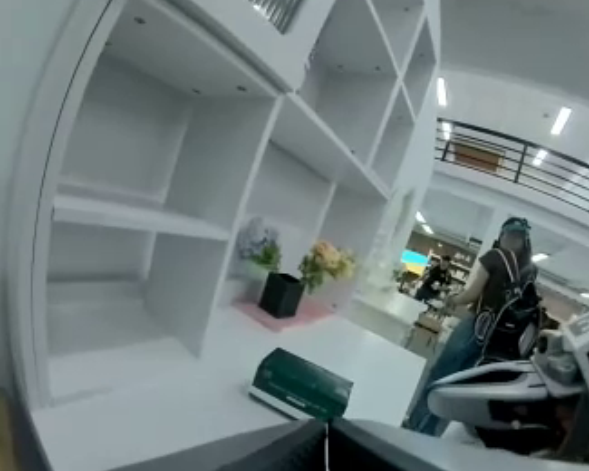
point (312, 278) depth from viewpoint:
783 millimeters
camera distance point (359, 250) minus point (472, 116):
-3189 millimeters
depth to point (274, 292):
813 millimeters
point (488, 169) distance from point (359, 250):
4259 millimeters
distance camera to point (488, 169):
3932 millimeters
